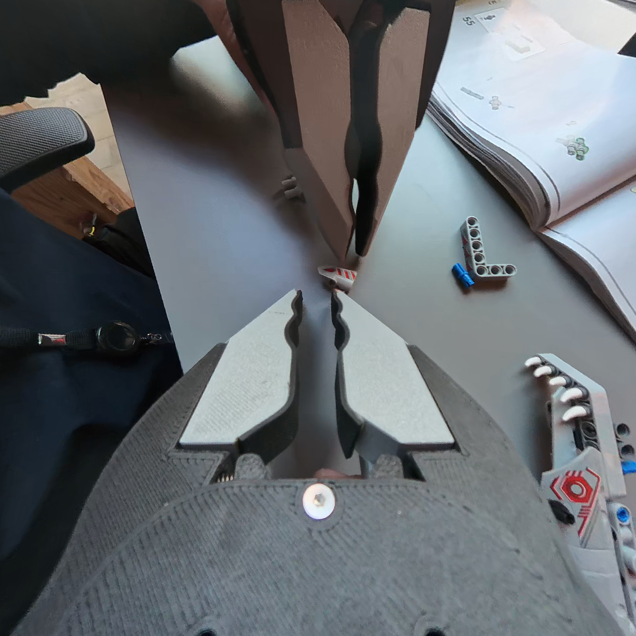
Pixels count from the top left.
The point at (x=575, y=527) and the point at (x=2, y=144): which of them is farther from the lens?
The point at (x=2, y=144)
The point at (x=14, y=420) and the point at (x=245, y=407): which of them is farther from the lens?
The point at (x=14, y=420)
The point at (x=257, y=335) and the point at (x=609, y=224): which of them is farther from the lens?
The point at (x=609, y=224)
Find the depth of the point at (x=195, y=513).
4.8 cm
